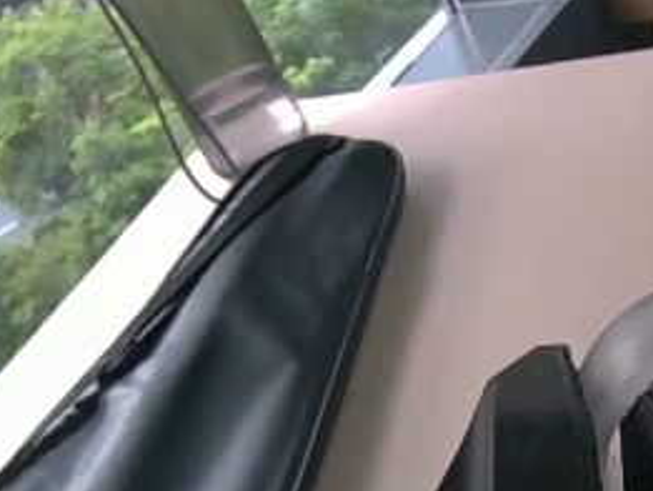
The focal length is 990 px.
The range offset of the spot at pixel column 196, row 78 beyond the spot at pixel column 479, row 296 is 15.9 cm.
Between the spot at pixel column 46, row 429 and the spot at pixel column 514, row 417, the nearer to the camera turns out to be the spot at pixel column 514, row 417.
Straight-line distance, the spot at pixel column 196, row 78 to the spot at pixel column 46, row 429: 23.2 cm.
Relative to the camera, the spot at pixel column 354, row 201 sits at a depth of 48.3 cm.
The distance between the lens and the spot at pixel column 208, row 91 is 58.8 cm.
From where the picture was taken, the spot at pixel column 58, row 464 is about 40.2 cm away.
